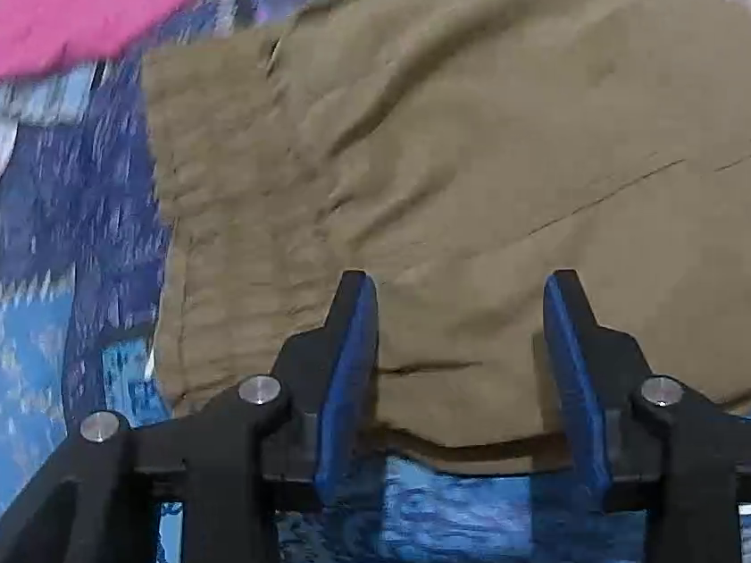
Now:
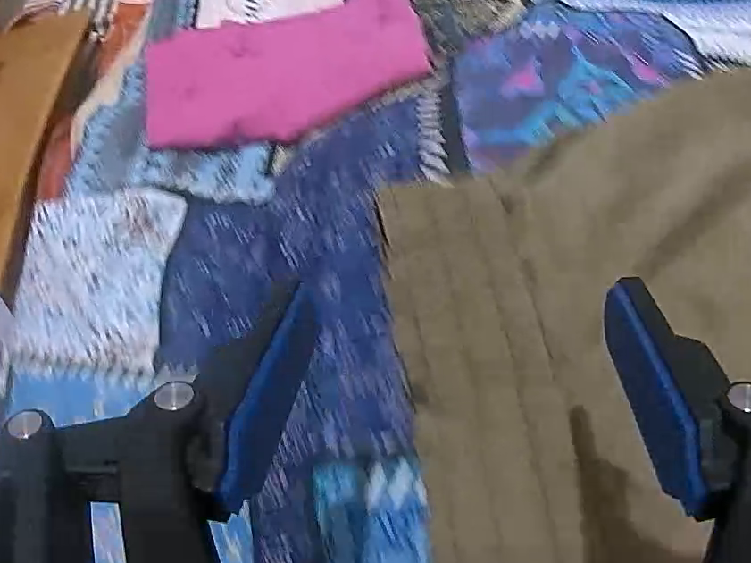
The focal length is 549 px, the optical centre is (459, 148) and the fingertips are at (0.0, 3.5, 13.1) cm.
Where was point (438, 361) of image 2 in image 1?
[189, 195]
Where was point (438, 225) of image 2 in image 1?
[199, 73]
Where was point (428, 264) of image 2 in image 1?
[185, 109]
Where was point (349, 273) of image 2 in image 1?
[136, 153]
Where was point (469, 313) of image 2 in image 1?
[224, 148]
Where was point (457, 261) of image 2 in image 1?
[215, 102]
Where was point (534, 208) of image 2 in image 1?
[297, 49]
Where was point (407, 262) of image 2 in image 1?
[164, 108]
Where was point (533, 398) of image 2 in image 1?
[283, 219]
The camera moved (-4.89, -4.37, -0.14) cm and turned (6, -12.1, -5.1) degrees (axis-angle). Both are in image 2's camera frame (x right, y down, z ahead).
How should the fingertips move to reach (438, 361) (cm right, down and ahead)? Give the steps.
Match in image 1: (189, 195)
Lens distortion: too large to triangulate
Estimated depth ≈ 18.3 cm
Right of the camera ≈ -0.7 cm
Down from the camera ≈ 7.5 cm
Offset = (right, down, depth) − fingertips = (-0.7, 7.5, 18.3) − (0.0, 3.5, 13.1) = (-0.7, 4.0, 5.2) cm
If I closed now, would that point be between the fingertips? no
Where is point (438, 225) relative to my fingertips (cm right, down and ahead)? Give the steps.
Match in image 1: (199, 73)
Lens distortion: too large to triangulate
Estimated depth ≈ 21.6 cm
Right of the camera = (x − centre x) × depth ÷ focal length = (438 − 459) × 21.6 ÷ 549 = -0.8 cm
Down from the camera = (y − centre y) × depth ÷ focal length = (225 − 148) × 21.6 ÷ 549 = 3.0 cm
Offset = (right, down, depth) − fingertips = (-0.8, 3.0, 21.6) − (0.0, 3.5, 13.1) = (-0.8, -0.5, 8.5) cm
If I closed now, would that point be between the fingertips? no
